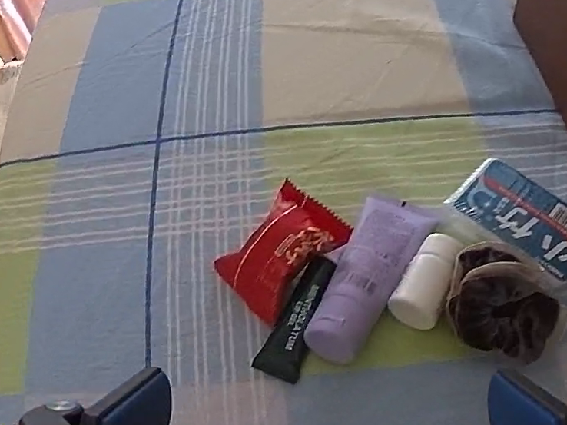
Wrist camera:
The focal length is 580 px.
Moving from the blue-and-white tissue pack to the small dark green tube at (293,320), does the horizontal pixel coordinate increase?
No
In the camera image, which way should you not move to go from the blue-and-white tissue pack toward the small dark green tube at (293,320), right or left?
Right
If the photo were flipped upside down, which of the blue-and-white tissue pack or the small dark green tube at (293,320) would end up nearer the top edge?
The small dark green tube
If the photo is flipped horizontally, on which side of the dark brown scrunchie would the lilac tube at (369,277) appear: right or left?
Right
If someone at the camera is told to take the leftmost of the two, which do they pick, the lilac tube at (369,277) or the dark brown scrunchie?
The lilac tube
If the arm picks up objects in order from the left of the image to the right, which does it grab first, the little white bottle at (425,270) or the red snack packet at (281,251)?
The red snack packet
